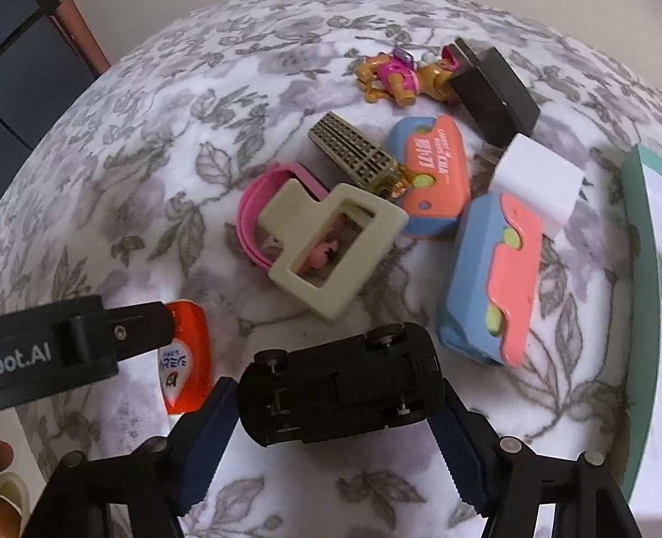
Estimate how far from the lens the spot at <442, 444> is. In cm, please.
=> about 8.9 centimetres
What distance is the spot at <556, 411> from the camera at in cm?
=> about 9.7 centimetres
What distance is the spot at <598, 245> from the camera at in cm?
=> about 12.3 centimetres
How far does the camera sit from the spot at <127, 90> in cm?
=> about 32.7 centimetres
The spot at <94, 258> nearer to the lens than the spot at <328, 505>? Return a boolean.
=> false
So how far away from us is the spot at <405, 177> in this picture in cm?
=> about 12.6 centimetres
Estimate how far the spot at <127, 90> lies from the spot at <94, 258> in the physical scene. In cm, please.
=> about 31.1 centimetres
